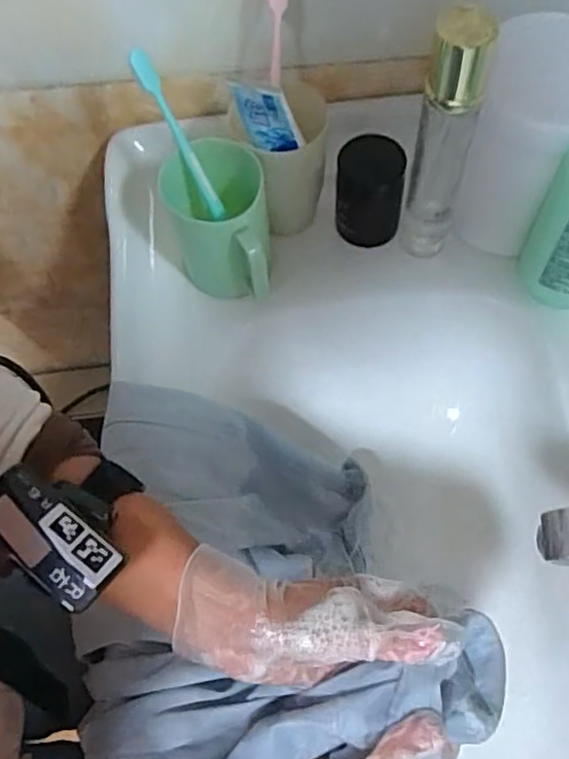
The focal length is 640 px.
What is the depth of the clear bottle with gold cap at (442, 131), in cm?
48.4
